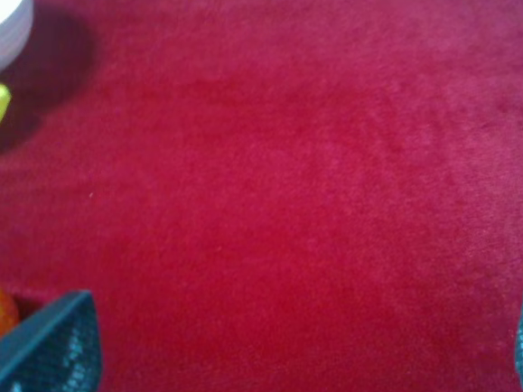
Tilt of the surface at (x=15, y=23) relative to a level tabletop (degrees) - 77°
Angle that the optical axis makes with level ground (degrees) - 59°
